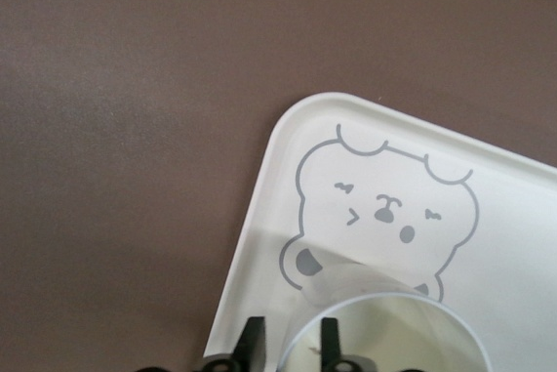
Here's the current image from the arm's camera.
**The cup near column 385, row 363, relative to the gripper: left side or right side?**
right

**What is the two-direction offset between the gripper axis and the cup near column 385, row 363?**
4.7 cm to the right / 2.1 cm down

